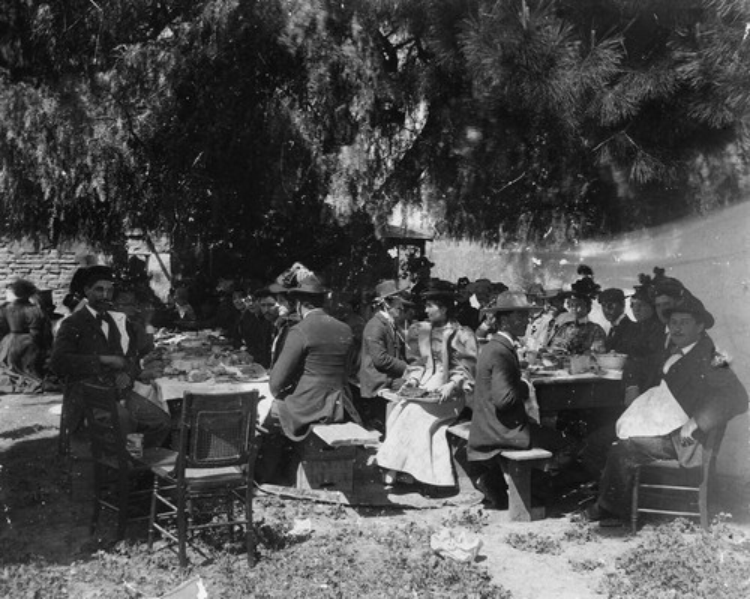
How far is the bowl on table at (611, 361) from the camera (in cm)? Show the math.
Opposite edges: (595, 359), (626, 360)
Real span ≈ 26.2 cm
Span in pixels = √((626 - 595)² + (360 - 359)²) = 31 px
Focal length ≈ 860 px
Distance from the camera = focal length · real span / span in pixels = 860 · 26.2 / 31 = 726.8 cm
